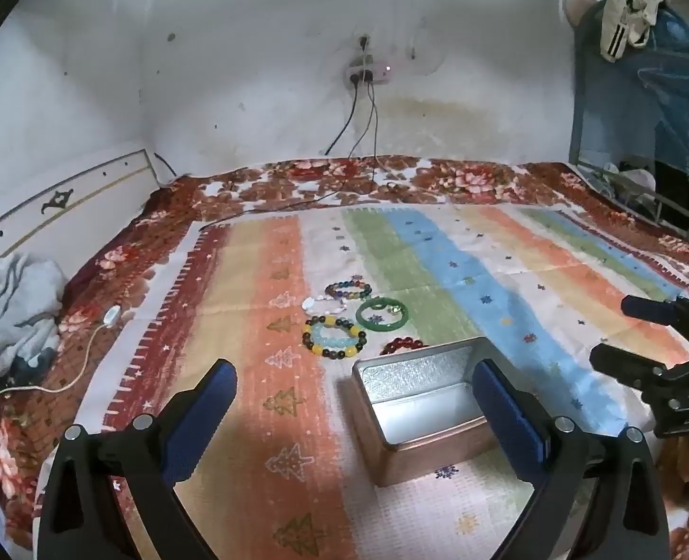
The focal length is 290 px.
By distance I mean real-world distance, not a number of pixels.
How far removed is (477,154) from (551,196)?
397mm

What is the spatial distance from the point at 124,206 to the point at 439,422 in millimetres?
1100

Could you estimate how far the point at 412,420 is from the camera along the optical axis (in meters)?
0.261

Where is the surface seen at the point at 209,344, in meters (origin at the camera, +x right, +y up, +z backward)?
(-0.181, -0.085, -0.355)

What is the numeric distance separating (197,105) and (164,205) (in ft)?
1.538

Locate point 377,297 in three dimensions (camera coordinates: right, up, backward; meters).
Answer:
(0.052, -0.027, -0.455)

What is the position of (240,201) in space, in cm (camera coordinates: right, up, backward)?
(-33.9, 25.5, -88.1)

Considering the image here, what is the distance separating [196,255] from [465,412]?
59.1cm

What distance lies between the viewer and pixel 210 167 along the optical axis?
3.605 feet

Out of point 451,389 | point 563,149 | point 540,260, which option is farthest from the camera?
point 563,149

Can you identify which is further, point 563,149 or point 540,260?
point 563,149

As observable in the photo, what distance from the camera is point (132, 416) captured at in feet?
0.763

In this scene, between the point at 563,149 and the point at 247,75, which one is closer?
the point at 247,75

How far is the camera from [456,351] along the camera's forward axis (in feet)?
0.874

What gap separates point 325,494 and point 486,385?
0.180 metres

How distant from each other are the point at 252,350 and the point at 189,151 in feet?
3.596

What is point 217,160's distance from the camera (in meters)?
1.089

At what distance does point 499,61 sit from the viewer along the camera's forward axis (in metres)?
0.929

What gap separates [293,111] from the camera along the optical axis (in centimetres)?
102.7

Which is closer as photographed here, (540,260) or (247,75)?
(540,260)

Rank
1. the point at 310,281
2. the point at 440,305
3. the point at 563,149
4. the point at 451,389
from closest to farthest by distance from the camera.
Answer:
the point at 451,389, the point at 440,305, the point at 310,281, the point at 563,149

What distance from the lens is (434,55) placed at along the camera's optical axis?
3.032 ft

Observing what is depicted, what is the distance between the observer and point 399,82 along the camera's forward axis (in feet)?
3.254
